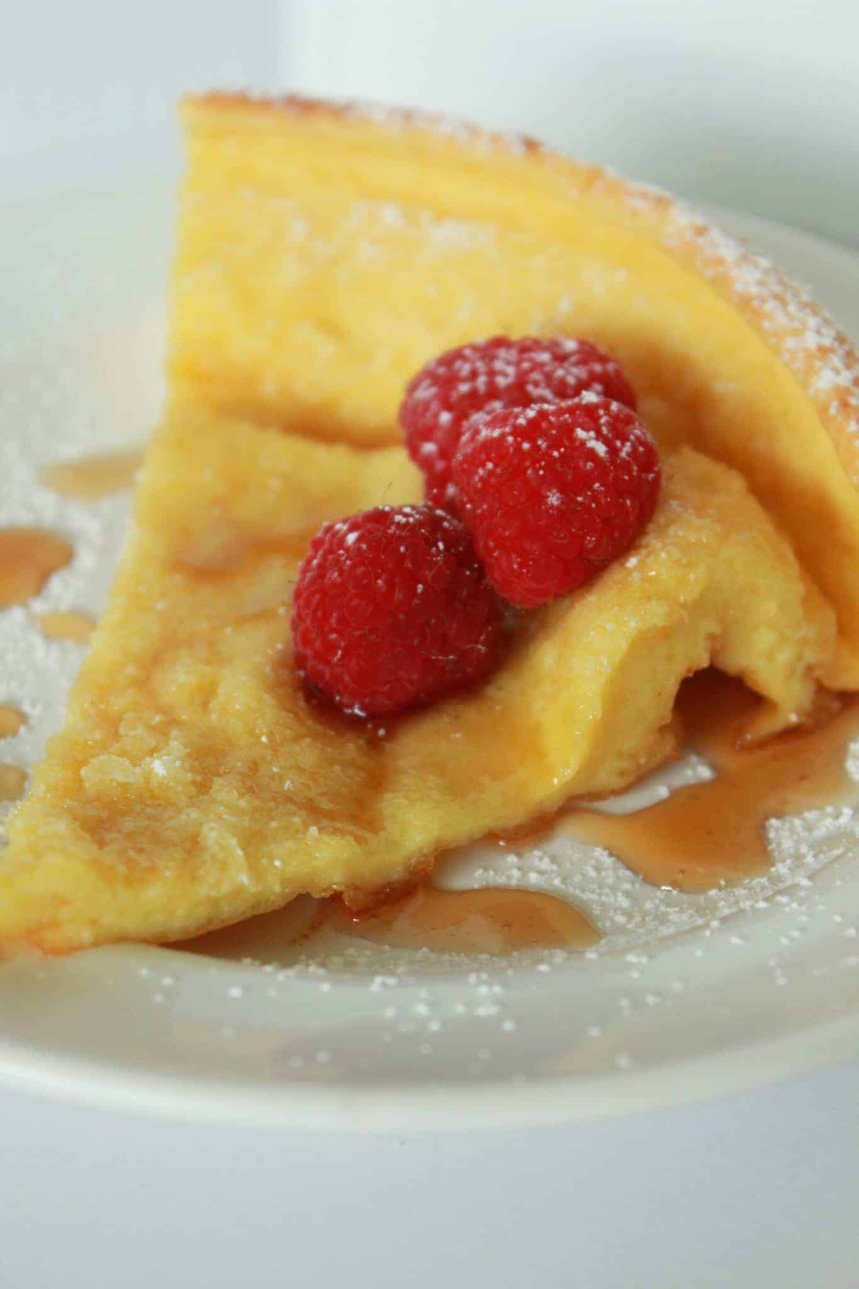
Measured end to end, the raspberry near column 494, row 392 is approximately 2 centimetres.
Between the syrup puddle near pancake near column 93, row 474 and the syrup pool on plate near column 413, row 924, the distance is 9 centimetres.
